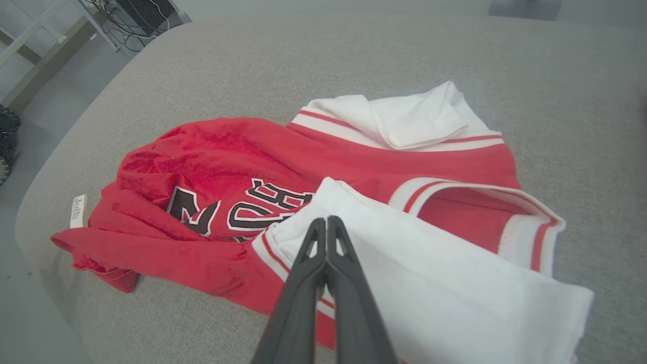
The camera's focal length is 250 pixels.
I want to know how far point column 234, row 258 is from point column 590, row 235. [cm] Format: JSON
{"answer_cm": 20.8}

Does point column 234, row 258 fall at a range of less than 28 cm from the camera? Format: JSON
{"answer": true}

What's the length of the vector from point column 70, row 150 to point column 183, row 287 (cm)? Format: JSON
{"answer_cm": 32.4}

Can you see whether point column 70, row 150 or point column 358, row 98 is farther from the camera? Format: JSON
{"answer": "point column 70, row 150"}

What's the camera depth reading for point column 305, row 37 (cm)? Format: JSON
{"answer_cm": 33.5}

